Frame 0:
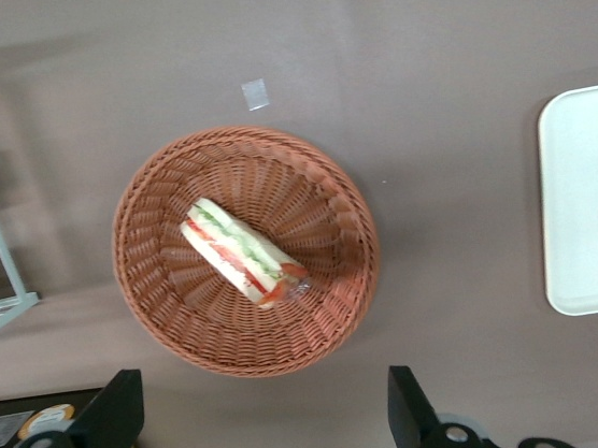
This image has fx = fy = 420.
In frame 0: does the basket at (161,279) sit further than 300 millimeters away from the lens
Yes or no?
Yes.
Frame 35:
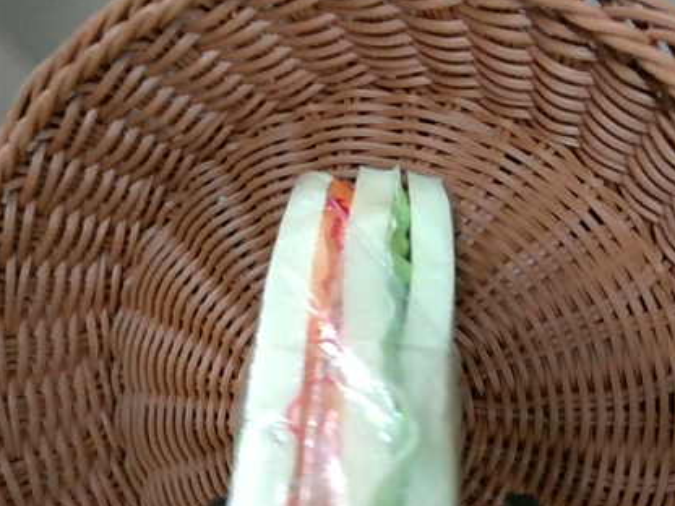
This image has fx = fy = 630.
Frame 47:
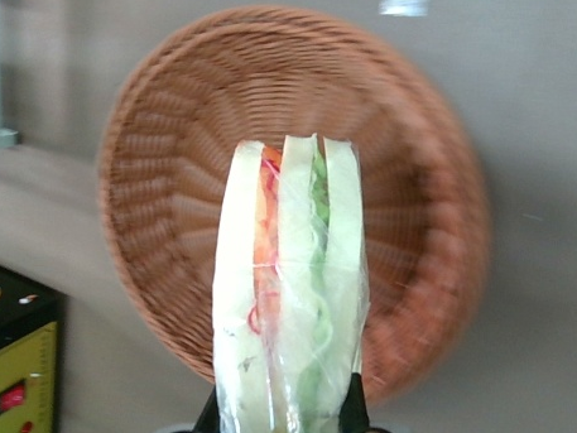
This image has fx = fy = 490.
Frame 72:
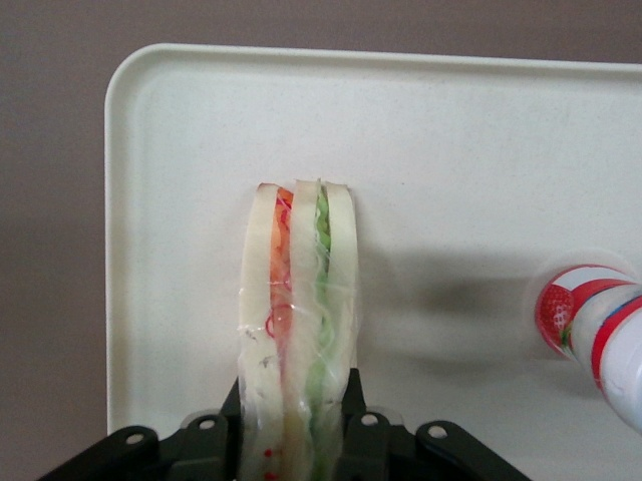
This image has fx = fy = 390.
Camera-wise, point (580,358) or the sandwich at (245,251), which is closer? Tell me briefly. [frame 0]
The sandwich at (245,251) is closer to the camera.
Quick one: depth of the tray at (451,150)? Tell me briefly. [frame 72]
187 millimeters from the camera.
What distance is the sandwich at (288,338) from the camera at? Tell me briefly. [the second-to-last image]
Somewhere near 153 millimeters.
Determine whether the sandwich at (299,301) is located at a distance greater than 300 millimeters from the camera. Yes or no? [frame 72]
No.
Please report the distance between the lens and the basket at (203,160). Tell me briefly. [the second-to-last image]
About 393 millimeters.
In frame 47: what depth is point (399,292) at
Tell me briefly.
Somewhere near 349 millimeters.
